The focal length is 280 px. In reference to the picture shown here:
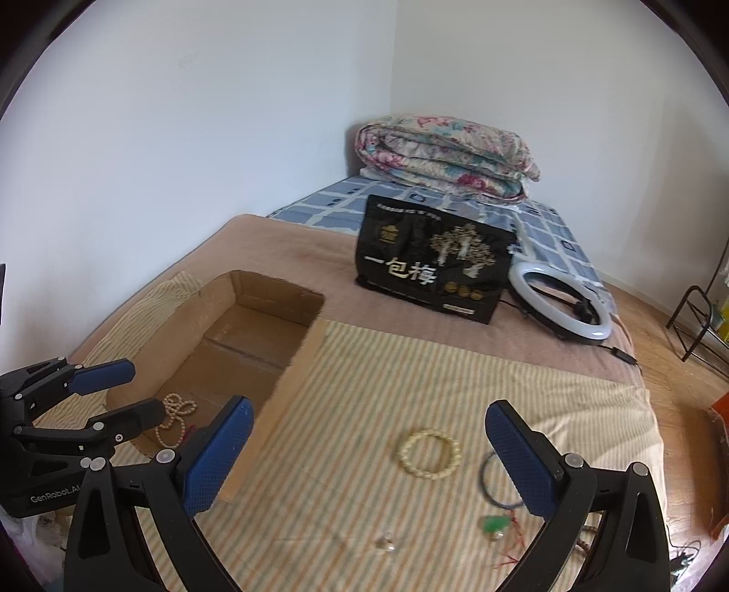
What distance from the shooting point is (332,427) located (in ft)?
0.890

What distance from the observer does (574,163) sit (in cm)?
102.4

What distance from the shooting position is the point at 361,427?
0.274 metres

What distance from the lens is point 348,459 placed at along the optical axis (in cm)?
24.6

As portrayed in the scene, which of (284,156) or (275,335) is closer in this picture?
(275,335)

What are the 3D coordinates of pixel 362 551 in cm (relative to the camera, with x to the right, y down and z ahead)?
(-0.3, 20.0, 17.8)

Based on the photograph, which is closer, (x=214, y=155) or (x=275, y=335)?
(x=275, y=335)

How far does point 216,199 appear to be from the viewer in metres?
0.554

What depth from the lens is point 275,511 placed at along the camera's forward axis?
7.81 inches

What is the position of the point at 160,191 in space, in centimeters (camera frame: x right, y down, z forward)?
(-40.5, -24.6, 40.1)

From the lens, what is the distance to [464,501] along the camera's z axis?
0.701 feet

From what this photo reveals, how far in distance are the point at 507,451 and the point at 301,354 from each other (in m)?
0.232

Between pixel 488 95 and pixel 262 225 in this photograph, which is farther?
pixel 488 95

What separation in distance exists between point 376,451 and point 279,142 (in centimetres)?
79.9

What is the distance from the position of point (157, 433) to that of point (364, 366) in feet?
0.861

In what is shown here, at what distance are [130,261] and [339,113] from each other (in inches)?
35.28

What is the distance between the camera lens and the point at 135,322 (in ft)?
1.140
